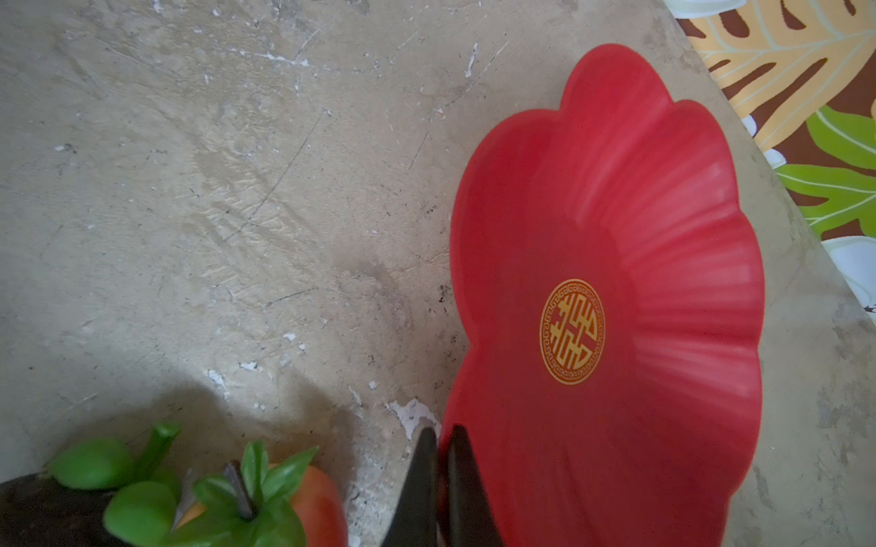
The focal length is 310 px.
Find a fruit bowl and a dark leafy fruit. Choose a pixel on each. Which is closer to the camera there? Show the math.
Fruit bowl: at (607, 266), depth ≈ 20.3 cm
Dark leafy fruit: at (96, 466), depth ≈ 9.5 cm
Depths: 9.5 < 20.3
Closer: dark leafy fruit
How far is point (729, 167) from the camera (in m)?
0.183
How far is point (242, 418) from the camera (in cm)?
13.7
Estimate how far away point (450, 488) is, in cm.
7.2
